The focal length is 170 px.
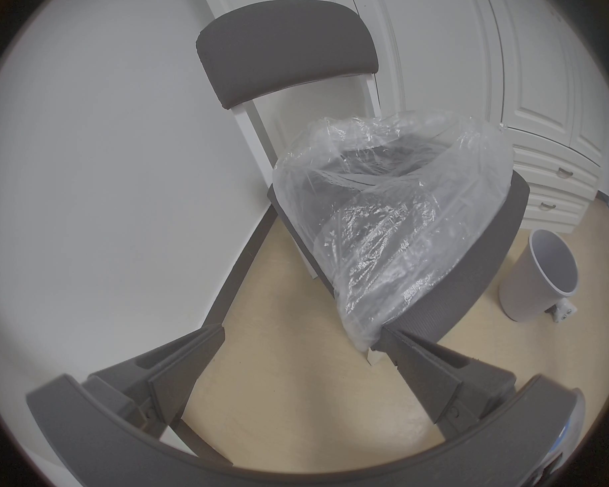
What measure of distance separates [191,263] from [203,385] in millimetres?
474

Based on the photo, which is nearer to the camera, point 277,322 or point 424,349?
point 424,349

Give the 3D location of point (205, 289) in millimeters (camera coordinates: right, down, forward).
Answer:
(-379, 178, 591)

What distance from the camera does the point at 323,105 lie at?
0.441 m

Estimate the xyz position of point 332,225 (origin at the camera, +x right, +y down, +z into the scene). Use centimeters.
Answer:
(2.2, -1.4, 13.4)

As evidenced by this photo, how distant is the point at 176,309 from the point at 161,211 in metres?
0.327

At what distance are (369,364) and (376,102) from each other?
0.718 metres

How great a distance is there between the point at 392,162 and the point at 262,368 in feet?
2.165

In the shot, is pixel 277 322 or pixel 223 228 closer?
pixel 277 322

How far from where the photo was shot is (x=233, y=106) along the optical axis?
25.2 centimetres

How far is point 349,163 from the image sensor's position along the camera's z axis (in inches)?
10.26

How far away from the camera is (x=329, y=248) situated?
5.01 inches

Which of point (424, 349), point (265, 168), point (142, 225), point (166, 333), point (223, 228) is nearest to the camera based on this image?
point (424, 349)

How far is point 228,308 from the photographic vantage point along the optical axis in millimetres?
684

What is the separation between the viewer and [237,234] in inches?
29.43

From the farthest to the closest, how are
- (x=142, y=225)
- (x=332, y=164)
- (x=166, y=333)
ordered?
(x=166, y=333)
(x=142, y=225)
(x=332, y=164)

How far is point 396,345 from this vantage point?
7.7cm

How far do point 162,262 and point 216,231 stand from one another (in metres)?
0.243

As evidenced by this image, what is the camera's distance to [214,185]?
620 mm

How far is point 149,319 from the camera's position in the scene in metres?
0.389

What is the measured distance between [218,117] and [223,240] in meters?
0.534

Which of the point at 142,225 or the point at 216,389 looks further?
the point at 216,389

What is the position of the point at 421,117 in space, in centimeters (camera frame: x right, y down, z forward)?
(20.8, -22.0, 22.5)
